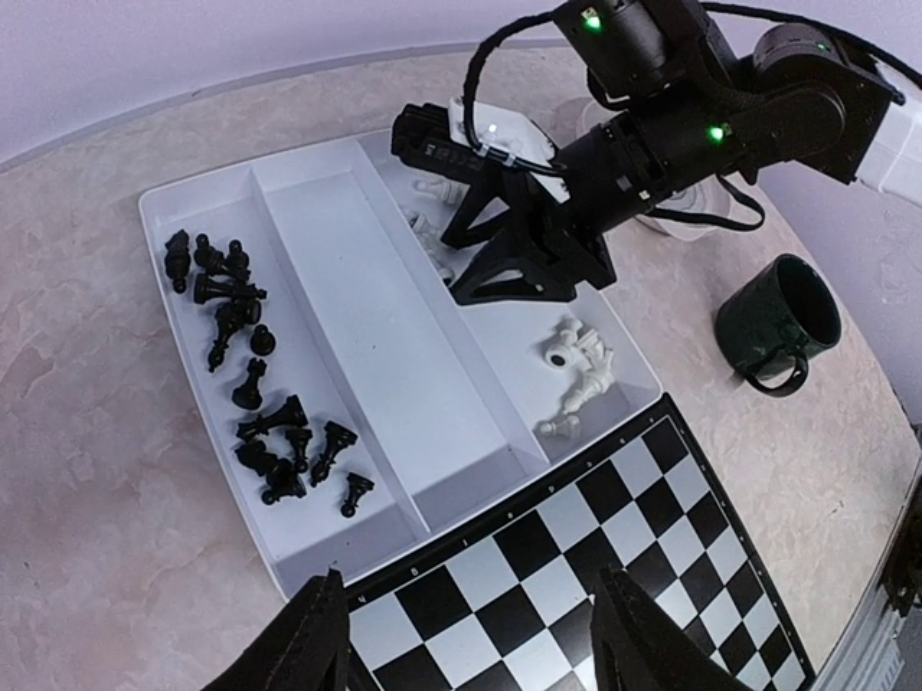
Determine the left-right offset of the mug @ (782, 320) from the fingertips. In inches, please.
It comes to 9.8 in to the right.
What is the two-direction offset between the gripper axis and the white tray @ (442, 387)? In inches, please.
Shift 0.5 in to the left and 3.0 in down.
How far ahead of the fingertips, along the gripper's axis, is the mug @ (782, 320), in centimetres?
25.3 cm ahead.
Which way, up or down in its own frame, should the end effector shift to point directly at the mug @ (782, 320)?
In the gripper's own frame, the vertical direction toward the mug @ (782, 320) is down.
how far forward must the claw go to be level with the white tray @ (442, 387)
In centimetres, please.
Something like 21.0 cm.
